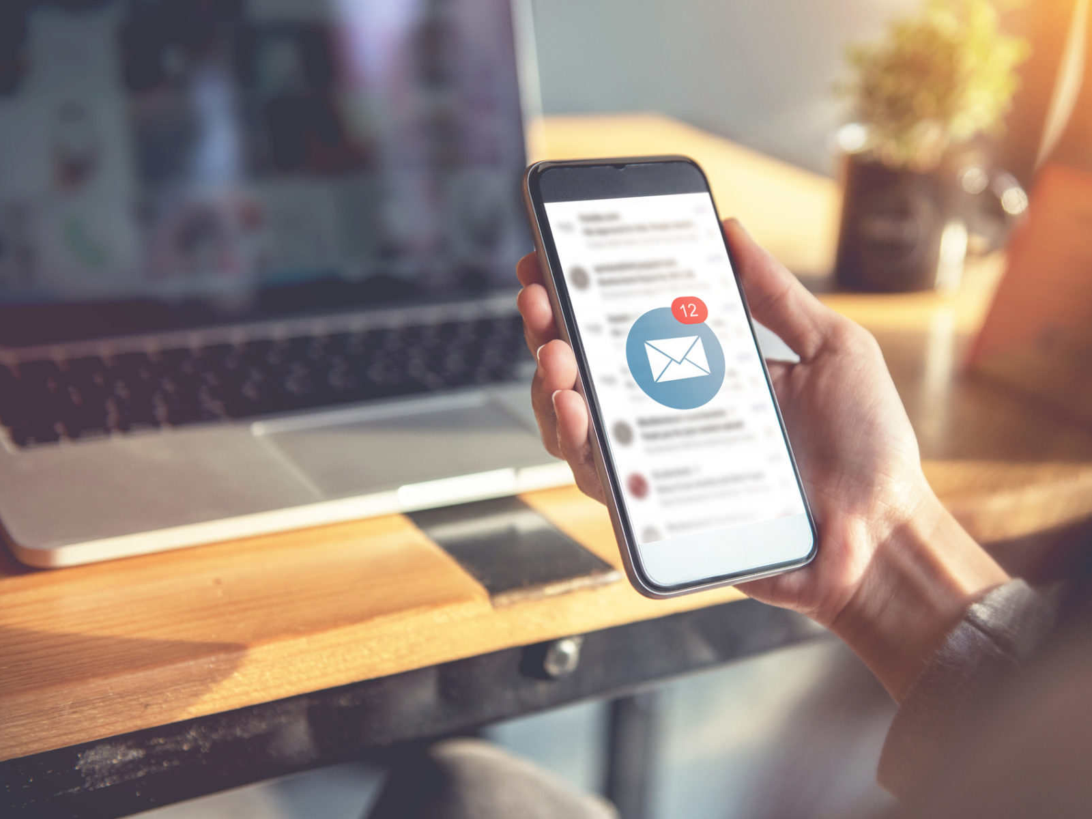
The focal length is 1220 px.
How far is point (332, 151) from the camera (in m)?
0.618
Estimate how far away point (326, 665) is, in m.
0.375
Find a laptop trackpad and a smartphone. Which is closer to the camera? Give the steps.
Laptop trackpad: at (403, 443), depth: about 48.0 cm
Smartphone: at (668, 372), depth: about 40.2 cm
Comparison: 40.2 < 48.0
Answer: smartphone
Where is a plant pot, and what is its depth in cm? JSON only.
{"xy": [888, 226], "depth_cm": 69.0}
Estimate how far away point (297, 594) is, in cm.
39.0
